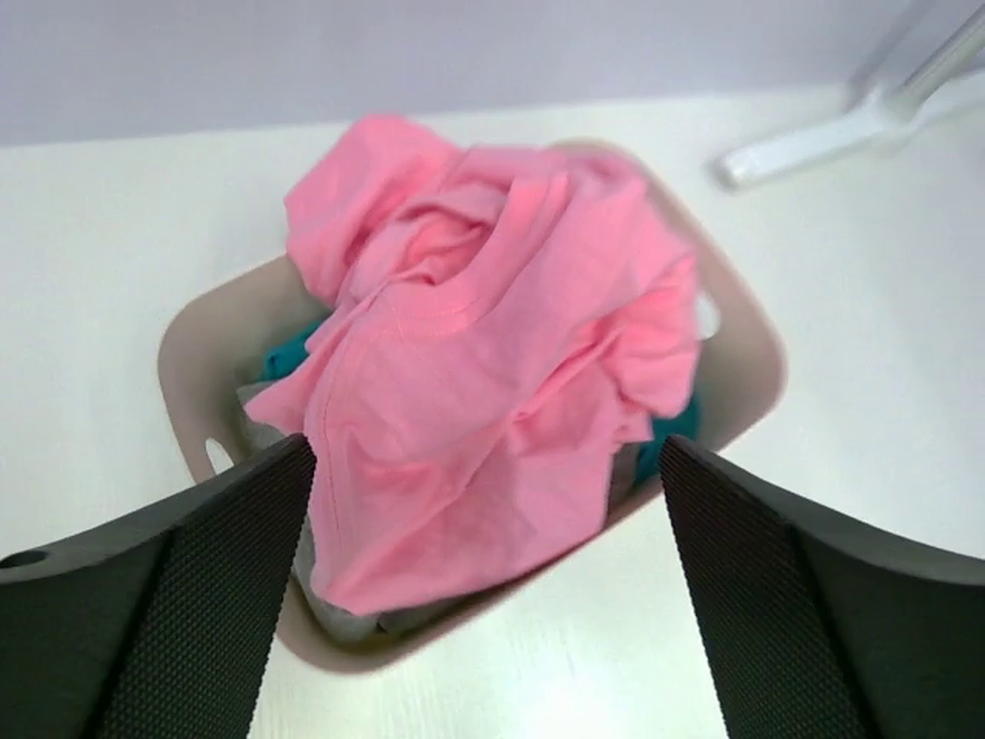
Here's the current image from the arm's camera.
end effector approach offset of the pink fabric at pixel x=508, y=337 (centimetres):
8.6
the teal garment at pixel x=285, y=357 forward offset from fingertips along the gripper's pointing direction (centimetres):
14.1
gripper lateral delta to the teal garment at pixel x=285, y=357 (centimetres; positive means right):
-11.6
the pink fabric L-R distance from jaws (centimetres; use signs: + is right):
0.7
